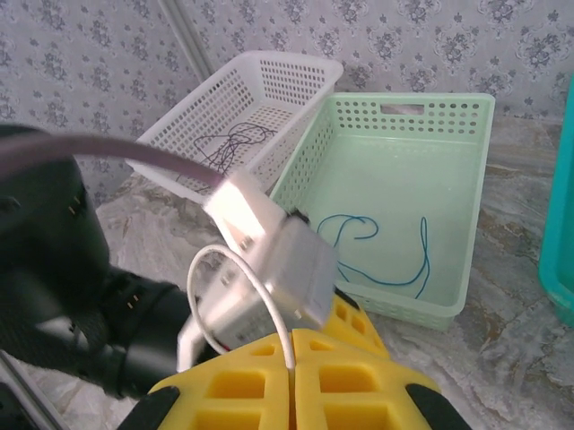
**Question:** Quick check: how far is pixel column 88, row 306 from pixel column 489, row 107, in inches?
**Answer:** 20.1

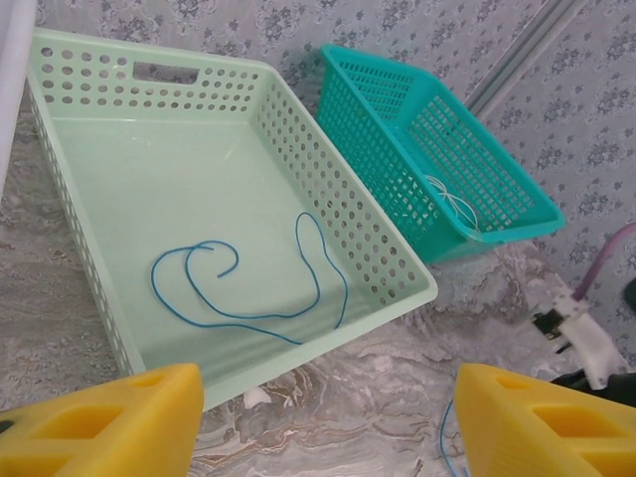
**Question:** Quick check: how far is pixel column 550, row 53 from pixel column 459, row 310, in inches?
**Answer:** 21.9

